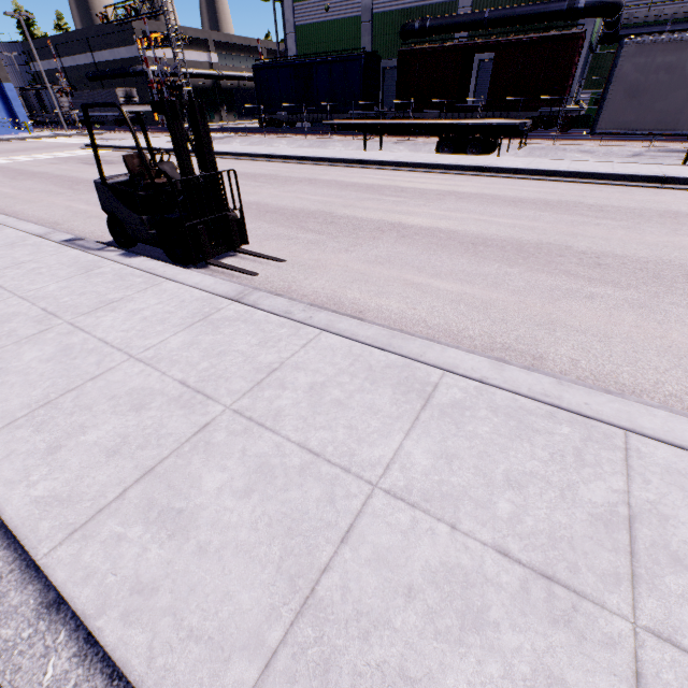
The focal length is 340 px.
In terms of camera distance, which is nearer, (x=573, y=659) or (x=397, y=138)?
(x=573, y=659)

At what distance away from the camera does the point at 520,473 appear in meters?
2.08

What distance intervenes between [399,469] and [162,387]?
6.49 ft

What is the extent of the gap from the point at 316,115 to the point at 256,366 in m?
32.9

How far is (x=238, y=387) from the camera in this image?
278 centimetres

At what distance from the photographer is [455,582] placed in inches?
63.7

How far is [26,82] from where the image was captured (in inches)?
2421

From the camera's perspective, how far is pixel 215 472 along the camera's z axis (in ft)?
6.99

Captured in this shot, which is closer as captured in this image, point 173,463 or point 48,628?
point 48,628

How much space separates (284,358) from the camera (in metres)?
3.08

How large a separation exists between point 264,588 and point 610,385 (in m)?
3.23

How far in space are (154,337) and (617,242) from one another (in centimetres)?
754

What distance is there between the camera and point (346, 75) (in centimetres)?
2641

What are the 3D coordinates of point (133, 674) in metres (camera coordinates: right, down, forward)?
(-0.84, 1.32, 1.38)

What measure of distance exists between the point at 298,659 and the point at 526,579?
108 centimetres

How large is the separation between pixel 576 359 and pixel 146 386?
13.0 ft

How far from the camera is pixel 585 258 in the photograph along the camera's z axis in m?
5.58

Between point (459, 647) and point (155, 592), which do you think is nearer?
point (459, 647)

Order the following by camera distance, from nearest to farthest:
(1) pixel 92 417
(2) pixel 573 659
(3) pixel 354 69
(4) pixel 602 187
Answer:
(2) pixel 573 659 → (1) pixel 92 417 → (4) pixel 602 187 → (3) pixel 354 69

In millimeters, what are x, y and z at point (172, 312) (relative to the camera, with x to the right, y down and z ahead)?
(-1909, -353, 3830)

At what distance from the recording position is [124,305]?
3980 mm

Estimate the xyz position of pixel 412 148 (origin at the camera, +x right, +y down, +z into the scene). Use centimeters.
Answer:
(411, -1174, 2070)

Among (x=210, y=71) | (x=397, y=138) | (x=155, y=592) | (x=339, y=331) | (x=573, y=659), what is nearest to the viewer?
(x=573, y=659)
